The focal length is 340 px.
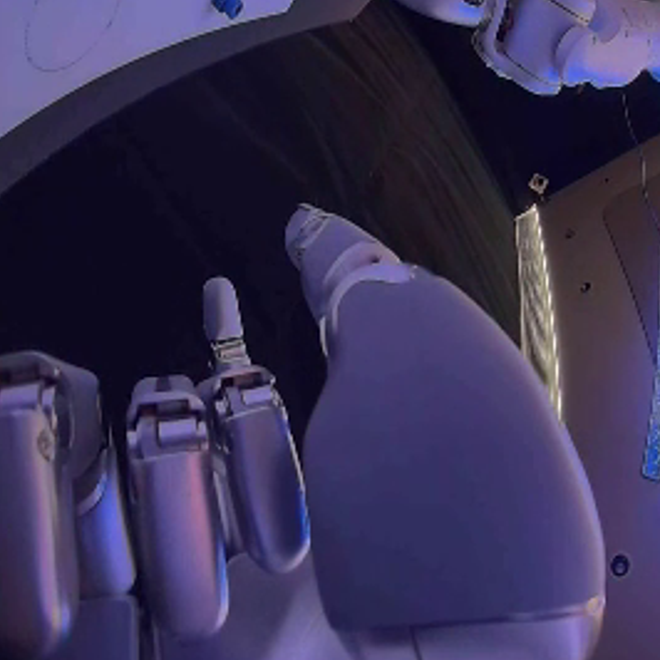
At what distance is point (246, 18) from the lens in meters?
0.302

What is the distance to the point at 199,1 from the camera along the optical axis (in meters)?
0.212

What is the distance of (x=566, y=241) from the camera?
2191 mm

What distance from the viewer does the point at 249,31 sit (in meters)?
0.359

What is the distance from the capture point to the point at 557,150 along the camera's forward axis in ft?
7.849

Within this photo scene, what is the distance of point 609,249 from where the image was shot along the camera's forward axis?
5.847 feet

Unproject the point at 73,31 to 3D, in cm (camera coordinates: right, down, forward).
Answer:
(-14.6, -14.0, 12.9)

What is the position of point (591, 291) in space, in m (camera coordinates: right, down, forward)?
(1.674, -0.210, 1.757)

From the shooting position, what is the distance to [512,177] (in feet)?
8.948

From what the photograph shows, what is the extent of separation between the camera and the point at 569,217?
2306 millimetres

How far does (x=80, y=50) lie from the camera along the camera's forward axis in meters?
0.147

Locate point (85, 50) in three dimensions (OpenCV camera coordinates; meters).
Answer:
(-0.154, -0.144, 0.150)
